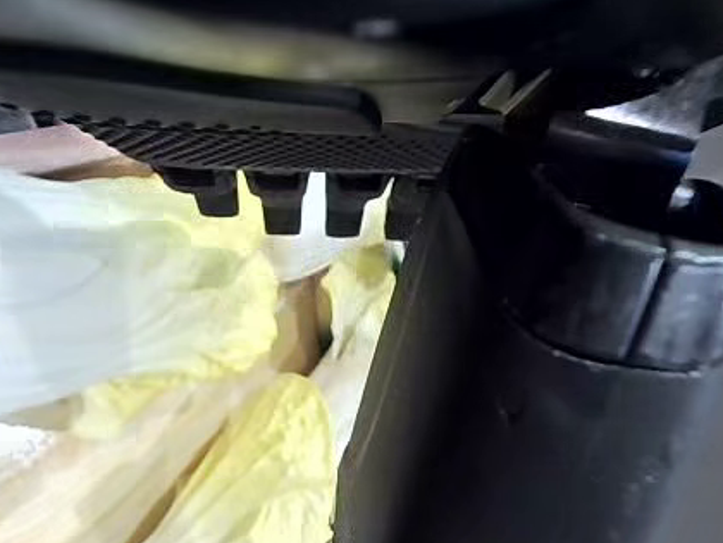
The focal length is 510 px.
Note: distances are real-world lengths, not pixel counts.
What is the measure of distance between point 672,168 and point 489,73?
19 millimetres

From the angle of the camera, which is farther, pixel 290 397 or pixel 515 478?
pixel 290 397

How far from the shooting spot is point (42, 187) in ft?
0.632

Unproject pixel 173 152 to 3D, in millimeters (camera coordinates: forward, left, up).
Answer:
(83, 30, 19)

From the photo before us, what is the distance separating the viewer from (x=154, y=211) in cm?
22.3

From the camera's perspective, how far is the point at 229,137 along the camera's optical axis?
73mm

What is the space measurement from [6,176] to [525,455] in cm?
21.1

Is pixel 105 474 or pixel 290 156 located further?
pixel 105 474

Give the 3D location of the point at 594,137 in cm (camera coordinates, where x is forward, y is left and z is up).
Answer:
(5.1, -2.2, 1.3)

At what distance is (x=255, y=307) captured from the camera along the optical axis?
0.853 ft

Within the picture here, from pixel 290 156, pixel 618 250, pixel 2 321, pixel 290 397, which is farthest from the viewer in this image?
pixel 290 397

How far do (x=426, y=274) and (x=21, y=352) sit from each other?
0.475ft

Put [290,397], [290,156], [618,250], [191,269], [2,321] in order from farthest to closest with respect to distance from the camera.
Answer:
[290,397], [191,269], [2,321], [290,156], [618,250]

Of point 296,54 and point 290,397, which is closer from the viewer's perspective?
point 296,54

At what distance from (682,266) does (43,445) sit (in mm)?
251

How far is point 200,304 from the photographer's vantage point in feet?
0.750

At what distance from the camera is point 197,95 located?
55 millimetres

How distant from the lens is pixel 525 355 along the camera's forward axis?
4.4 centimetres

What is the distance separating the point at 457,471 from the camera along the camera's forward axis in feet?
0.163

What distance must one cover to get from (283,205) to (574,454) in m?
0.112

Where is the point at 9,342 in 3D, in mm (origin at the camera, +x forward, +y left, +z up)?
(146, 102, -21)

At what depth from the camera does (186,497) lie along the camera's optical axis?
25.8 centimetres

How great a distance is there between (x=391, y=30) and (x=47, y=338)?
0.513ft
